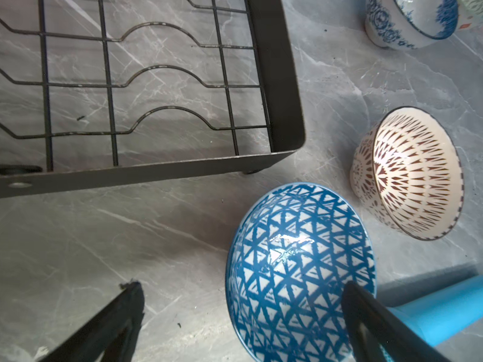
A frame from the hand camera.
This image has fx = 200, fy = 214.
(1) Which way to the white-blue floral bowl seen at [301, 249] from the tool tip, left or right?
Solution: right
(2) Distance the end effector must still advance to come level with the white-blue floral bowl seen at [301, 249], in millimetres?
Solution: about 77 mm
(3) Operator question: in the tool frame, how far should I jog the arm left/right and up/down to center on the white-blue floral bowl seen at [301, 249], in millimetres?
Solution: right 54 mm / down 51 mm
